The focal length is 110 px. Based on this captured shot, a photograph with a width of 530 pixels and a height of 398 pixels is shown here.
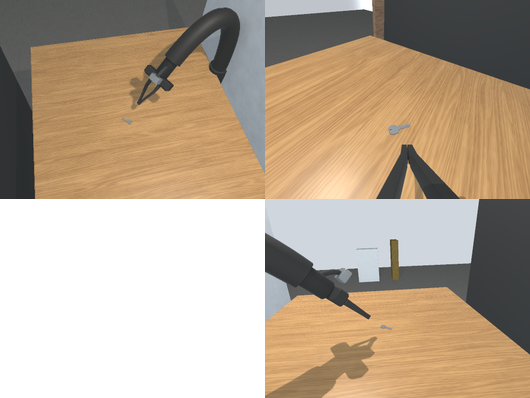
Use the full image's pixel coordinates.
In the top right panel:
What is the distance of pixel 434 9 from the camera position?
0.480m

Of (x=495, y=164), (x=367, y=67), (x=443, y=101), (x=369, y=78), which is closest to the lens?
(x=495, y=164)

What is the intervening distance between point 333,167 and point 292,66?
331 millimetres

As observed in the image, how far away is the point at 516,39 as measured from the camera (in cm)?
40.4

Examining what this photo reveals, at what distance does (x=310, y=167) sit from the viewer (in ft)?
0.517

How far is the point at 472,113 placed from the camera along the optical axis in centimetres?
26.1

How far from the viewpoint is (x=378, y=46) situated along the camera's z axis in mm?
484

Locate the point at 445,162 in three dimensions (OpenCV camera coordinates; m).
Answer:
(0.079, 0.105, 0.179)

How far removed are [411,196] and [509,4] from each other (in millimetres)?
619

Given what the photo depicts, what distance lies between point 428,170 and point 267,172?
0.218m

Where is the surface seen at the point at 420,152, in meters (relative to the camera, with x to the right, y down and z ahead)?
(0.040, 0.091, 0.187)

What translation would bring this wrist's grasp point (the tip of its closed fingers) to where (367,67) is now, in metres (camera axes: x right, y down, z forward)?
(-0.111, -0.165, 0.232)

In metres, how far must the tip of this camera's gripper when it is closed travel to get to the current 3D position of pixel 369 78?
0.241

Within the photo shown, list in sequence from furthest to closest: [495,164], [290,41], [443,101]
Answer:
[290,41] > [443,101] > [495,164]

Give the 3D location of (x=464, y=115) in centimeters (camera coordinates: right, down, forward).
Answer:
(15.8, 3.7, 25.5)

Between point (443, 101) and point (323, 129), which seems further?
point (443, 101)

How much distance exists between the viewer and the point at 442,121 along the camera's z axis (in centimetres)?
23.7

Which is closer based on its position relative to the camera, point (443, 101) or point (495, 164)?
point (495, 164)

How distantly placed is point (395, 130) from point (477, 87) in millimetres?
300

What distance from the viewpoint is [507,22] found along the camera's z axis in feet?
1.284

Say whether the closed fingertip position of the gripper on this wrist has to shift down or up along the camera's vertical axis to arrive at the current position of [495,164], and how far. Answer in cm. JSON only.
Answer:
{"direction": "down", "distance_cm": 5.2}

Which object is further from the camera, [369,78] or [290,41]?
[290,41]

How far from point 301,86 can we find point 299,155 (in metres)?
0.178

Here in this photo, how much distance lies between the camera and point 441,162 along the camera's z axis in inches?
7.06

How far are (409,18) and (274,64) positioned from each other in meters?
1.902

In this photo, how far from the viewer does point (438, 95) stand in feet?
0.962

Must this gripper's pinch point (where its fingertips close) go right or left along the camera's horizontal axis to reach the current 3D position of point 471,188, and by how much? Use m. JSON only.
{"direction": "right", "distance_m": 0.098}
